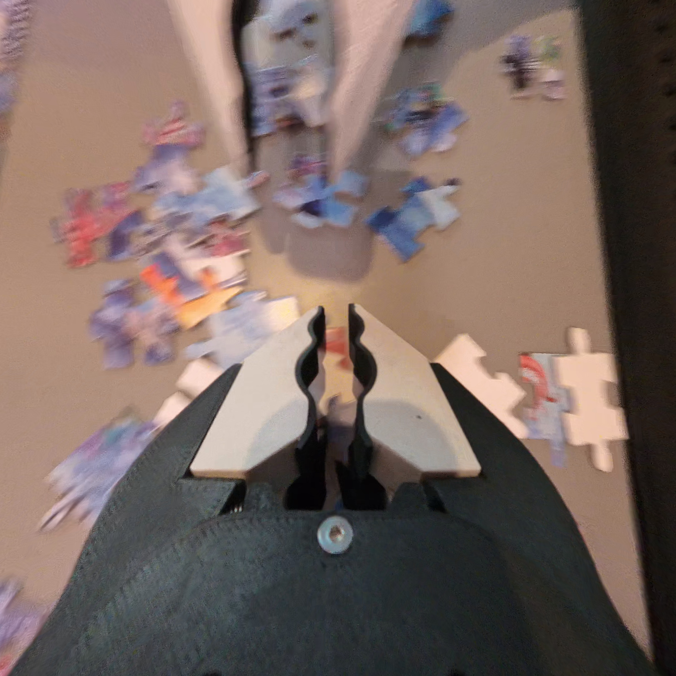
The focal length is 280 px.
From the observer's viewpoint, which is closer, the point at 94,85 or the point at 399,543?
the point at 399,543

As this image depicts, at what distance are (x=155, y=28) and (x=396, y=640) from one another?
29.9cm

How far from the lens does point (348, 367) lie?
155 millimetres

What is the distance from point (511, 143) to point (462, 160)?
0.111 feet

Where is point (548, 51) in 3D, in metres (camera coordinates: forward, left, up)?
(0.187, -0.139, 0.189)

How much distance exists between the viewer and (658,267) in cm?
15.3

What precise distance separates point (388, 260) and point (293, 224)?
0.06 meters

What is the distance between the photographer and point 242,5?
0.09m

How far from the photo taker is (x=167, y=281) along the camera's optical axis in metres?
0.16

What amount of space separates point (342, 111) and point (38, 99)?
206 mm

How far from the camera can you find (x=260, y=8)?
6.84 inches

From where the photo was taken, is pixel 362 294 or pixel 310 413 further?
pixel 362 294

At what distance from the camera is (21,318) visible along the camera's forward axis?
5.93 inches

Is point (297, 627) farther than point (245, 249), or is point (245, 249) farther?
point (245, 249)

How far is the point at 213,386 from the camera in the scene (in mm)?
85

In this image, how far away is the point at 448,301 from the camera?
0.535 feet

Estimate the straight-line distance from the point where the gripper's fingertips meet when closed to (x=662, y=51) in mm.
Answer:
245

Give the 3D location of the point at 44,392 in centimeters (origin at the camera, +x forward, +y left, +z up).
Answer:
(14.6, 15.1, -2.8)

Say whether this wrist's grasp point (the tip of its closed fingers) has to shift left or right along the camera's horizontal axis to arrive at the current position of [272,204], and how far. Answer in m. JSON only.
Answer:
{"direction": "left", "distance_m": 0.038}

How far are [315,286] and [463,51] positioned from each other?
0.18m

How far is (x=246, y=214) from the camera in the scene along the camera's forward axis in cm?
16.4

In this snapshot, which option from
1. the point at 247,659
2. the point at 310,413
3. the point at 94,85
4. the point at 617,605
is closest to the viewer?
the point at 247,659

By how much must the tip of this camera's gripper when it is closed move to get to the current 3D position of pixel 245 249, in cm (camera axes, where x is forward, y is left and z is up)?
(1.0, 5.3, 3.5)

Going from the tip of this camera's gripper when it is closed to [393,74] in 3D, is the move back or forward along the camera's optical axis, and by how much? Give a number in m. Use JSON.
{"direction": "forward", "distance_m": 0.029}

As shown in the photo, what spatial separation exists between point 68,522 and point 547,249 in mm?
295

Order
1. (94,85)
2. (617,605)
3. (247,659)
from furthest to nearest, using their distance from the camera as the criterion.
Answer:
(94,85)
(617,605)
(247,659)

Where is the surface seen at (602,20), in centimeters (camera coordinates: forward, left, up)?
(17.8, -16.6, 20.0)
